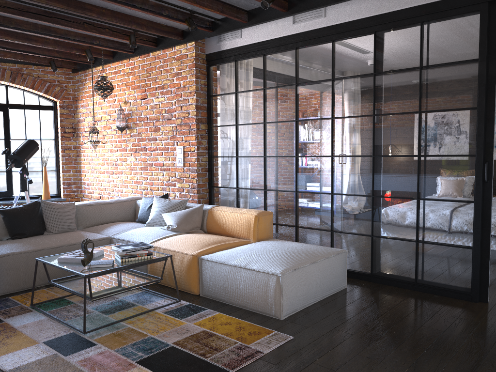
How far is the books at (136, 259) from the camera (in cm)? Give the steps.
Opposite edges: (114, 259), (152, 258)
Physical span ≈ 29.8 cm
Apparent span = √((152 − 114)² + (259 − 258)²) = 38 px
Focal length ≈ 430 px
Distance from the camera = focal length × physical span / apparent span = 430 × 29.8 / 38 = 337.2 cm
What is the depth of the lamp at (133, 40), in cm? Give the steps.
Opposite edges: (132, 31), (134, 48)
Physical span ≈ 20.8 cm
Apparent span = √((134 − 132)² + (48 − 31)²) = 17 px
Distance from the camera = focal length × physical span / apparent span = 430 × 20.8 / 17 = 526.1 cm
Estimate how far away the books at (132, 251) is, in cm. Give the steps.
Opposite edges: (115, 253), (152, 249)
Physical span ≈ 29.5 cm
Apparent span = √((152 − 115)² + (253 − 249)²) = 37 px
Distance from the camera = focal length × physical span / apparent span = 430 × 29.5 / 37 = 342.8 cm
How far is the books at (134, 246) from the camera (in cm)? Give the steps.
Opposite edges: (111, 249), (152, 245)
Physical span ≈ 32.3 cm
Apparent span = √((152 − 111)² + (249 − 245)²) = 41 px
Distance from the camera = focal length × physical span / apparent span = 430 × 32.3 / 41 = 338.8 cm
